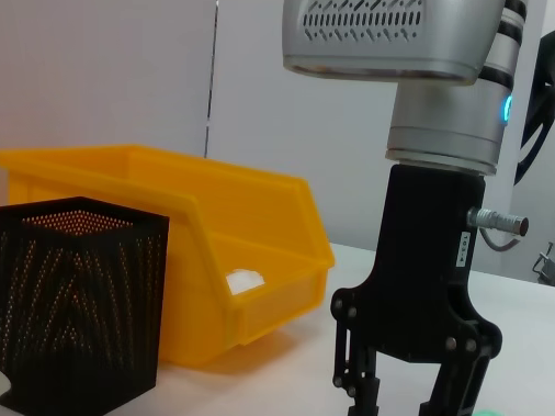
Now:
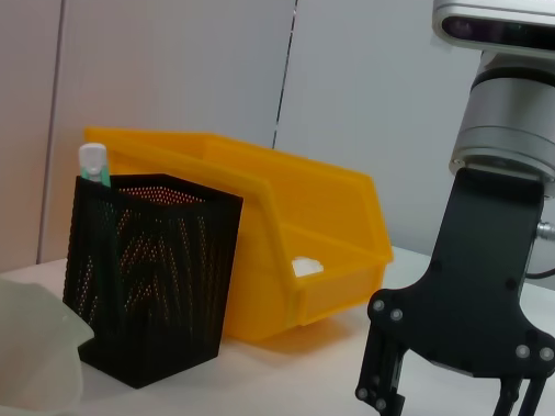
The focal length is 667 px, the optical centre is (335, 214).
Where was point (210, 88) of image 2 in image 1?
[131, 96]
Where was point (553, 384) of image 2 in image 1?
[503, 377]
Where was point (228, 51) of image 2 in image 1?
[148, 55]
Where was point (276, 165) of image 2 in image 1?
[207, 174]
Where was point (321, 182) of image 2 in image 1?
[255, 189]
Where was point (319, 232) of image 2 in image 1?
[257, 241]
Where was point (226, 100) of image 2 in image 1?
[150, 107]
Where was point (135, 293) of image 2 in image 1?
[56, 332]
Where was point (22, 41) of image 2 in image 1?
out of view
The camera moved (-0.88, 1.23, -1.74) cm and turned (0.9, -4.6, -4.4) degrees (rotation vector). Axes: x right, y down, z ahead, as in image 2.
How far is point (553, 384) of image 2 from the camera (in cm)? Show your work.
Same point in image 1: (503, 377)
Lens distortion: small
With the camera's turn undone = (503, 377) rotated by (-0.9, 4.6, 4.4) degrees = (548, 407)
Shift in y = 407 - 384 = 23 px
Pixels from centre = 407 - 214 = 193 px
Depth = (focal length * move down - pixels from centre * move ahead) / shift = (667 * 1.23 - 193 * (-1.74)) / 23 = (820.41 - (-335.82)) / 23 = 1156.23 / 23 = 50.3 cm
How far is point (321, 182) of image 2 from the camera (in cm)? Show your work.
Same point in image 1: (255, 189)
Lens distortion: small
With the camera's turn undone = (255, 189) rotated by (-0.9, 4.6, 4.4) degrees = (311, 196)
Shift in y = 196 - 182 = 14 px
Pixels from centre = 196 - 214 = -18 px
Depth = (focal length * move down - pixels from centre * move ahead) / shift = (667 * 1.23 - (-18) * (-1.74)) / 14 = (820.41 - 31.32) / 14 = 789.09 / 14 = 56.4 cm
